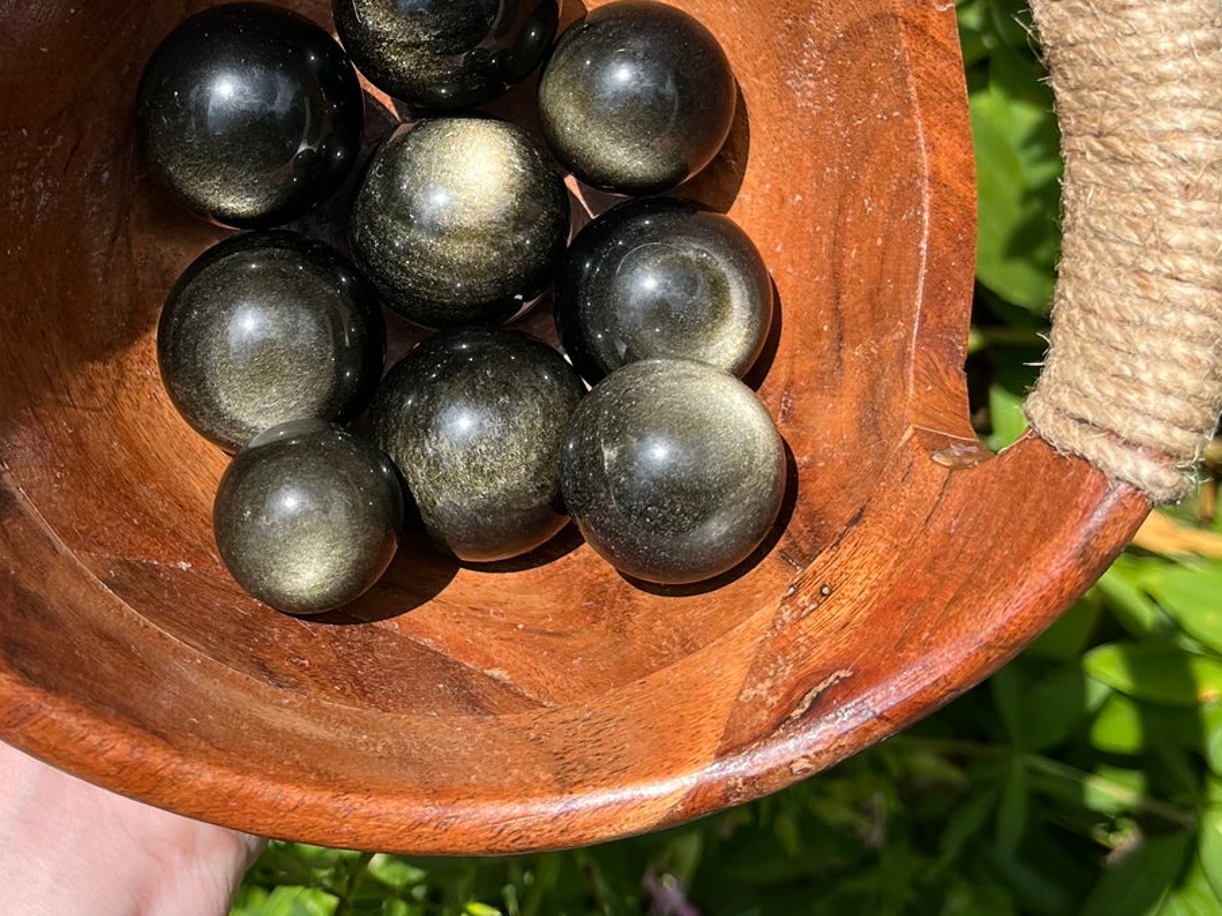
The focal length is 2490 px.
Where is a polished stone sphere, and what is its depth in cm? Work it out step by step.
Pixel: (250, 113)
Opposite edges: (147, 65), (352, 163)
Apparent size = √((352 − 147)² + (163 − 65)²) = 227 px
Physical size ≈ 2.8 cm
Depth = focal length × physical size / apparent size = 2490 × 2.8 / 227 = 30.7 cm
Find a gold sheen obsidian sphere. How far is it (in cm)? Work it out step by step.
Pixel: (661, 289)
Opposite edges: (556, 292), (770, 288)
Apparent size = √((770 − 556)² + (292 − 288)²) = 214 px
Physical size ≈ 2.6 cm
Depth = focal length × physical size / apparent size = 2490 × 2.6 / 214 = 30.3 cm
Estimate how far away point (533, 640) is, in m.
0.31
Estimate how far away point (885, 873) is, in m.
0.36
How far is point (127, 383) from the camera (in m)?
0.32
